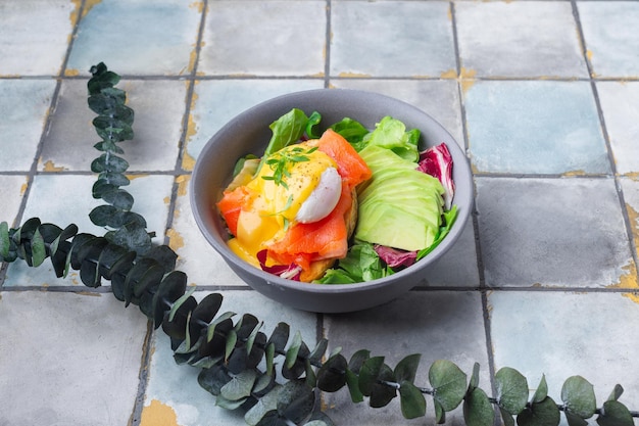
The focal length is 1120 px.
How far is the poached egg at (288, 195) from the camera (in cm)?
69.9
